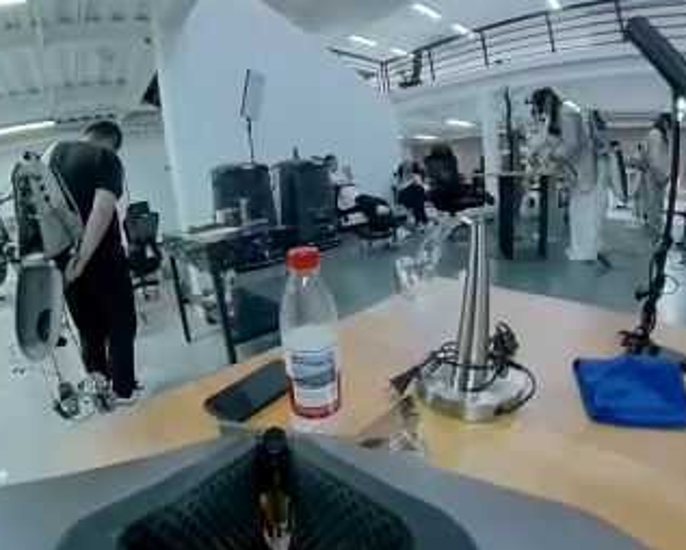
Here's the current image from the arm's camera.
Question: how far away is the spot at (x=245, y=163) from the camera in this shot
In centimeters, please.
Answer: 300.1 centimeters.

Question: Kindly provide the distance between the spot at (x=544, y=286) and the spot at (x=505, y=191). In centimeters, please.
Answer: That's roughly 112.8 centimeters.

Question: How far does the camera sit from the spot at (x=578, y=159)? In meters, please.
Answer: Estimated at 2.370 meters.

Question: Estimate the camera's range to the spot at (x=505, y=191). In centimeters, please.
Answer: 292.5 centimeters.

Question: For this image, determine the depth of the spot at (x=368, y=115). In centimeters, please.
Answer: I'd say 431.8 centimeters.

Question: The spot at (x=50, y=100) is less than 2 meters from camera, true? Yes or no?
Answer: no

